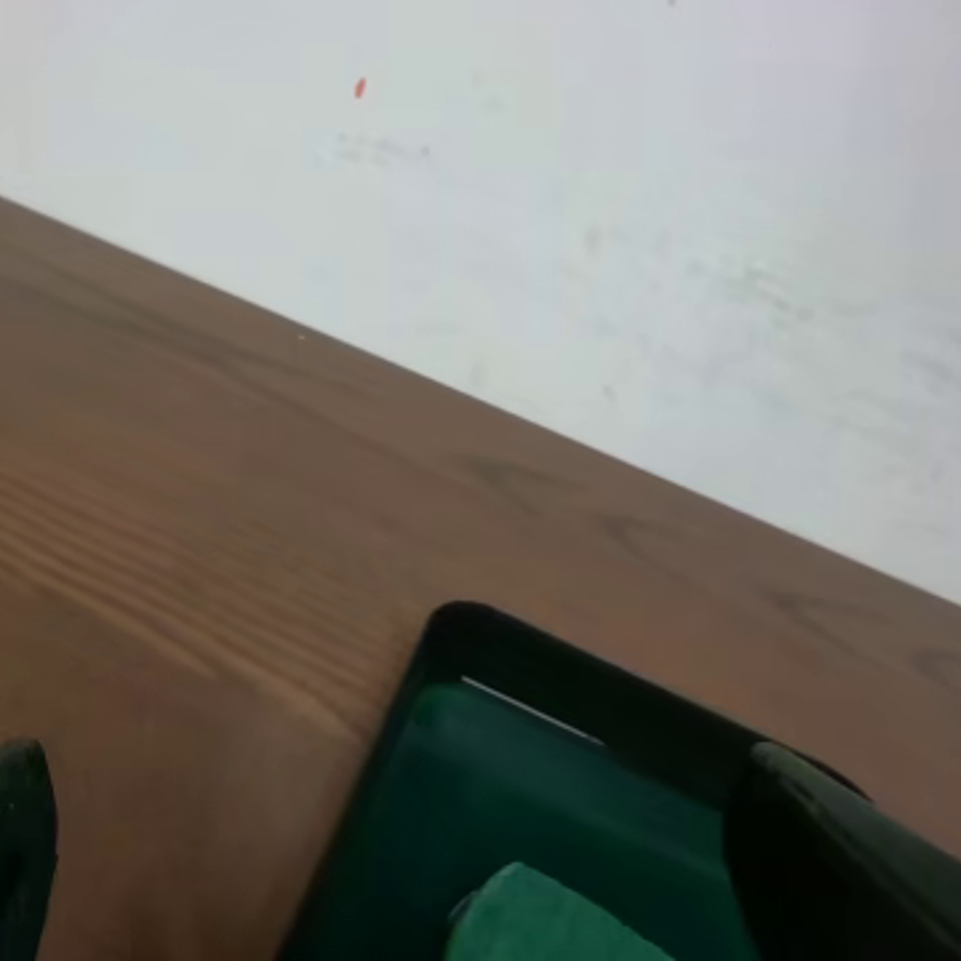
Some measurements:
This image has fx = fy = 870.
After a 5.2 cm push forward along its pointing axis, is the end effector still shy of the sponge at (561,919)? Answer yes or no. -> Yes.
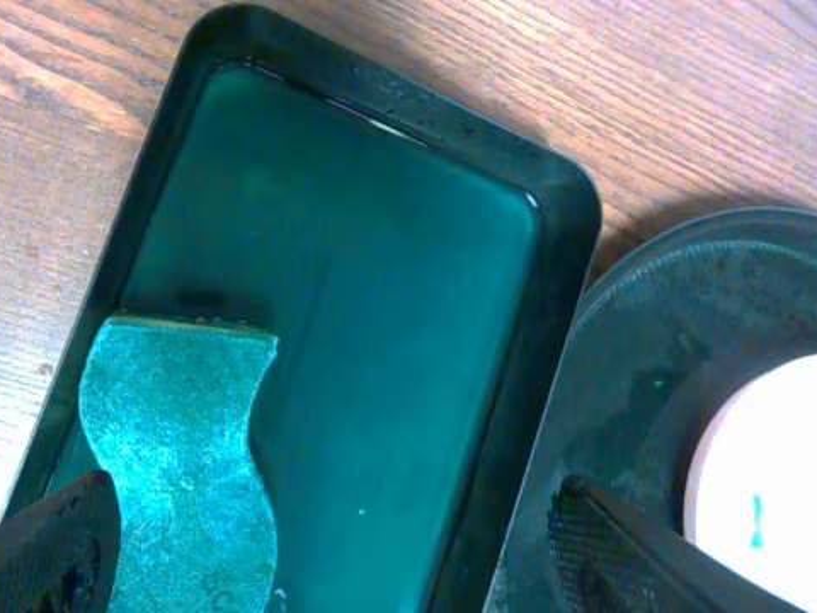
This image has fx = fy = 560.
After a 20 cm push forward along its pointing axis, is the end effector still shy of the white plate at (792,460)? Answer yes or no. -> No.
